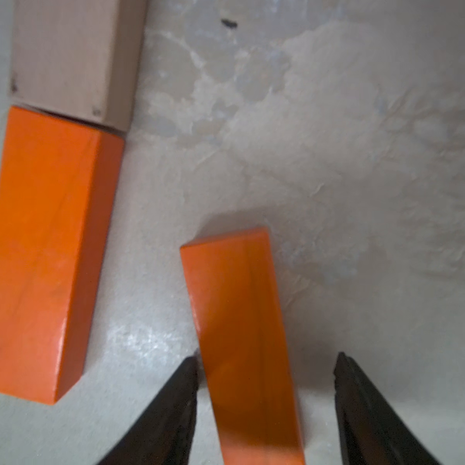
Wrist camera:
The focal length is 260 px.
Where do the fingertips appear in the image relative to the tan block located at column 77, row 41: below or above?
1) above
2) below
2)
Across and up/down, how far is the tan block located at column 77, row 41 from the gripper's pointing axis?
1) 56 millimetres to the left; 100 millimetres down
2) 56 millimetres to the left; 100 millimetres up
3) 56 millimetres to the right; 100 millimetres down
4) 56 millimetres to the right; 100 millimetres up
2)
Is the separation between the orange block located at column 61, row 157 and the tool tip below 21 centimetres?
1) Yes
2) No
1)
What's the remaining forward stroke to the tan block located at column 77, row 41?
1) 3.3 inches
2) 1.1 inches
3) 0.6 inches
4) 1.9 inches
2)
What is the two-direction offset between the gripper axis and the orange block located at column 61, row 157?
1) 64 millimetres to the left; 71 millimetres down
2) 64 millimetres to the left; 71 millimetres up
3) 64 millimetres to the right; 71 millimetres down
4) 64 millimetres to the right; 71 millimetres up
2)
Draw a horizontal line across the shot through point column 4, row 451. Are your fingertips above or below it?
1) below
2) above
2)
